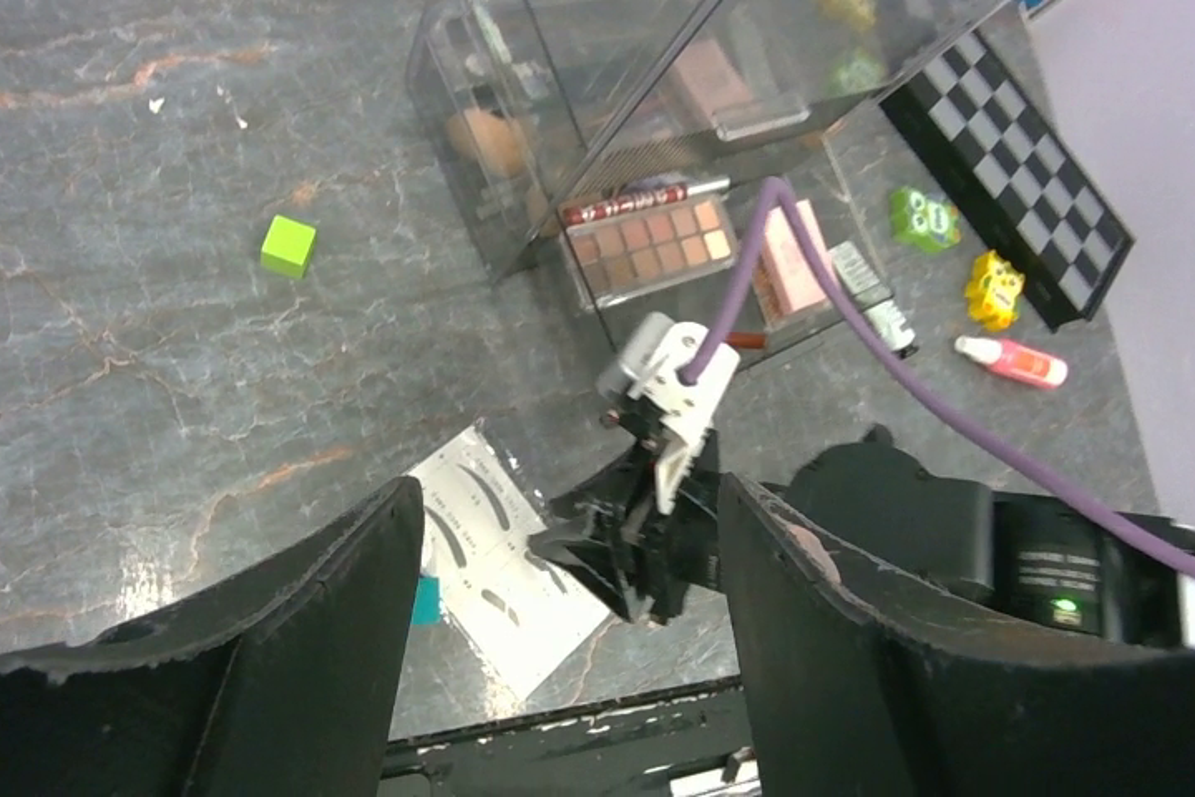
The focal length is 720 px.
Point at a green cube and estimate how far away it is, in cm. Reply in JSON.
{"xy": [289, 239], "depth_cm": 41.8}
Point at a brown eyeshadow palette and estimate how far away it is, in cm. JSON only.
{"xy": [641, 249], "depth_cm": 47.2}
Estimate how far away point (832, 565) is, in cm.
9.5
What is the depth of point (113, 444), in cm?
38.0
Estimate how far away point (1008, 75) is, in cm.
74.6
